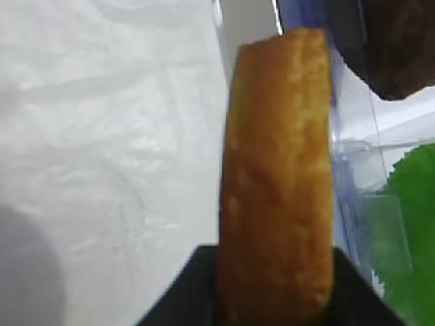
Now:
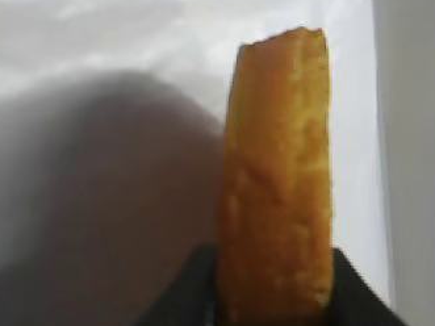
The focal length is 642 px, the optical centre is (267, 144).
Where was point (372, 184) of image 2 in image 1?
hidden
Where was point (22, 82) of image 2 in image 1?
out of view
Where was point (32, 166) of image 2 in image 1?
out of view
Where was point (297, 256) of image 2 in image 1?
moved
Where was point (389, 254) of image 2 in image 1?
hidden
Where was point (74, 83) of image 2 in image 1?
out of view
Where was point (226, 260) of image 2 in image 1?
on the gripper
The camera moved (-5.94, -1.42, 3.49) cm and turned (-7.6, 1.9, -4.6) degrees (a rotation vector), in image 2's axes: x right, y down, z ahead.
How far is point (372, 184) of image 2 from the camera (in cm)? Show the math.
Same point in image 1: hidden, so can't triangulate
Depth by eye: about 24.1 cm
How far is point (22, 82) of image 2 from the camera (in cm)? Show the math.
Same point in image 1: out of view, so can't triangulate
Depth by eye: about 13.7 cm
